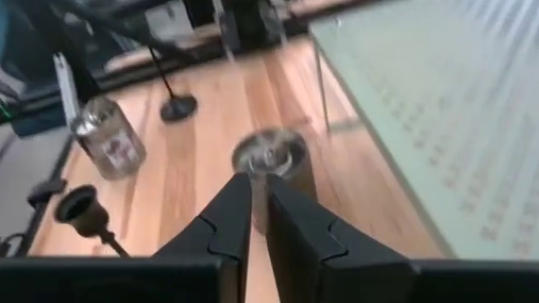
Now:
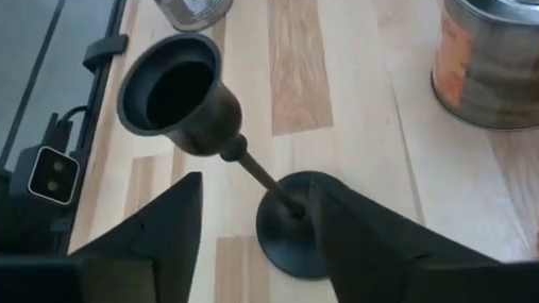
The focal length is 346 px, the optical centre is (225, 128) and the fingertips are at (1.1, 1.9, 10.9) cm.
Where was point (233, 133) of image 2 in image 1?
[103, 226]
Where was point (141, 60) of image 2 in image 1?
[67, 195]
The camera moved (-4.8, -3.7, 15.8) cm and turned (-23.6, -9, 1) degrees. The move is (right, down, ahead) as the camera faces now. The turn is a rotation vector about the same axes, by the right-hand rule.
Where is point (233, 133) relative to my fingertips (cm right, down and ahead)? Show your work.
Match in image 1: (103, 226)
Lens distortion: small
Without the rotation = (103, 226) rotated by (23.6, 9, -1) degrees = (165, 81)
Shift in x = 165 - 233 = -68 px
Pixels from centre = 165 - 225 = -60 px
Depth = (focal length · move right - pixels from centre · move ahead) / shift = (346 · (-4.8) - (-60) · 15.8) / (-68) = (-1660.8 - (-948)) / (-68) = -712.8 / (-68) = 10.5 cm
Right of the camera = (x - centre x) · depth / focal length = (233 - 225) · 10.5 / 346 = 0.2 cm
Down from the camera = (y - centre y) · depth / focal length = (133 - 128) · 10.5 / 346 = 0.2 cm
Offset = (right, down, depth) - fingertips = (0.2, 0.2, 10.5) - (1.1, 1.9, 10.9) = (-0.9, -1.7, -0.4) cm
Between the fingers? maybe
